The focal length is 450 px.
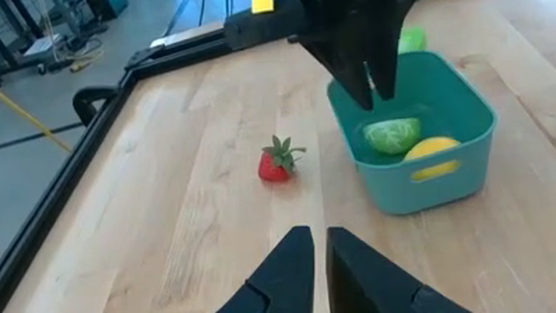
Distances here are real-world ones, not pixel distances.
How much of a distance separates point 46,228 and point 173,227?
0.543ft

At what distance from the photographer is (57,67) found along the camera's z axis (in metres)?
3.787

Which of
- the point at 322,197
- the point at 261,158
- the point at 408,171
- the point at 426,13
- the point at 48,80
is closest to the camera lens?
the point at 408,171

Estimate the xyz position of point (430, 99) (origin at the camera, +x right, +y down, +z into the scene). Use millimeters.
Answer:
(138, -51, 409)

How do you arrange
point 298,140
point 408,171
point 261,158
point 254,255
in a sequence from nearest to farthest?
point 408,171 → point 254,255 → point 261,158 → point 298,140

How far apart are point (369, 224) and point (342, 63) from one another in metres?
0.123

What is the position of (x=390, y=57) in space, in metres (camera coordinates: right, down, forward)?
(0.082, -0.071, 0.332)

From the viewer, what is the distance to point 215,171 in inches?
18.57

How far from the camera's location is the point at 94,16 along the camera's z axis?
14.861 ft

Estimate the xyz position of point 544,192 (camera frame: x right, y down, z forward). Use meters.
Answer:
(0.188, 0.025, 0.316)

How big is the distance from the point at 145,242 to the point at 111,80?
298.5cm

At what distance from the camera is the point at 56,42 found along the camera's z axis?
3.793 metres

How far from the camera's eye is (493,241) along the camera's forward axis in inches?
11.73

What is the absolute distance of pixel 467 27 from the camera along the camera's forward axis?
1.778ft

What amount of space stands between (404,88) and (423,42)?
122mm

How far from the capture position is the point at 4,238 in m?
2.028

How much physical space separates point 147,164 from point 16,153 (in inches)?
104.66

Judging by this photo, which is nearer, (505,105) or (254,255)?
(254,255)

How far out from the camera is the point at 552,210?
302 millimetres

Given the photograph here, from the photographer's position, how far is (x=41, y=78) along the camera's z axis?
12.322 ft

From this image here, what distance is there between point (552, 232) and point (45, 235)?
46.8 cm

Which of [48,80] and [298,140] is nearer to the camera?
[298,140]

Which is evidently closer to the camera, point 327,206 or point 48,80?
point 327,206
